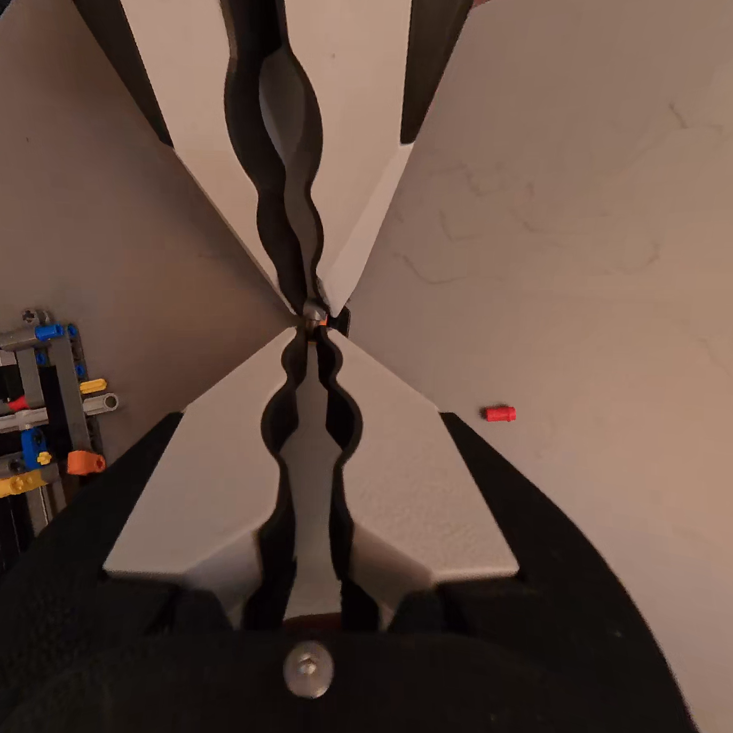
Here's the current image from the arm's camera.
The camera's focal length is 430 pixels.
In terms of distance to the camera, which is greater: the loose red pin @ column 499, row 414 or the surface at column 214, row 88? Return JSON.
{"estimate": "loose red pin @ column 499, row 414"}
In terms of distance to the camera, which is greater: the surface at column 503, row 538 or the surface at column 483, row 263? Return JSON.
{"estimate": "surface at column 483, row 263"}
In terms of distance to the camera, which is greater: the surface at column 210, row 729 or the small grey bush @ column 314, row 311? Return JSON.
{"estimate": "small grey bush @ column 314, row 311"}
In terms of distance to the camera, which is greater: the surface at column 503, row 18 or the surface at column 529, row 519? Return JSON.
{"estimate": "surface at column 503, row 18"}
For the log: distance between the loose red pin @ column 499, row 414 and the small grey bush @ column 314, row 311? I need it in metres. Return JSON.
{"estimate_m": 0.076}
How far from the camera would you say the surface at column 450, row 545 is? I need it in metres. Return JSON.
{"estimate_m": 0.069}
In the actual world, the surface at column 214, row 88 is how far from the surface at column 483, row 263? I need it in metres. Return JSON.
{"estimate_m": 0.108}
